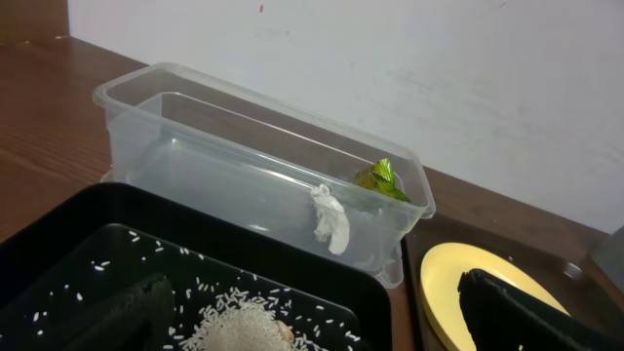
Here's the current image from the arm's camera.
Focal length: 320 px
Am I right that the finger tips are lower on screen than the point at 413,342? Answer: no
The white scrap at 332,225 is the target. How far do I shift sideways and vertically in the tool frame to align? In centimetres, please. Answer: right by 1.7 centimetres, down by 10.1 centimetres
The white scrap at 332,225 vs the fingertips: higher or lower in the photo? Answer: higher
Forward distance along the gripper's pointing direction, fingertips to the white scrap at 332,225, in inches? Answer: 7.0 inches
